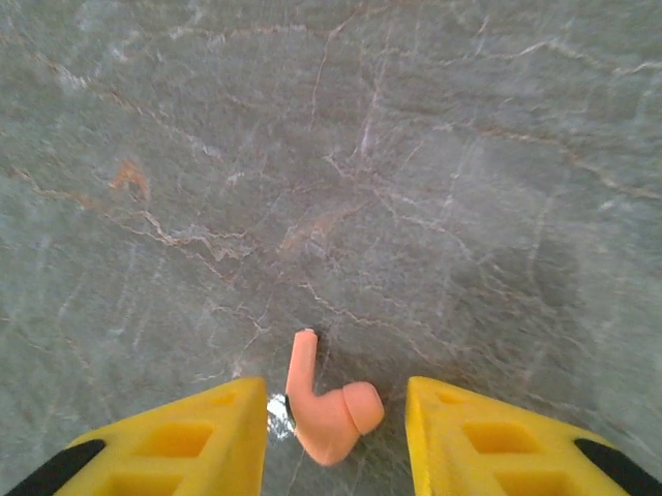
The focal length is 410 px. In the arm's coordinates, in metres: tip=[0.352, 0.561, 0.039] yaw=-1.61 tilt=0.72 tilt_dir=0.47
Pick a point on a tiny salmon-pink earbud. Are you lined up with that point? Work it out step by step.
Tiny salmon-pink earbud: at (332, 421)
Where the gripper would land, going straight down: (339, 395)
Gap right in the picture: about -0.001 m
Gap up in the picture: about -0.006 m
Picture right, in the arm's axes = (cos(yaw), sin(yaw)) = (cos(-1.61), sin(-1.61)) = (-0.039, -0.999)
Picture up, in the arm's axes = (-sin(yaw), cos(yaw)) = (0.999, -0.039)
Move = gap right * picture right + gap up * picture up = -0.001 * (-0.039, -0.999) + (-0.006) * (0.999, -0.039) = (-0.006, 0.001) m
Target = tip + move = (0.352, 0.561) + (-0.006, 0.001) = (0.346, 0.562) m
Distance to move = sqrt((-0.006)^2 + 0.001^2) = 0.006 m
Lined up (within 0.02 m)? 0.006 < 0.02, so yes
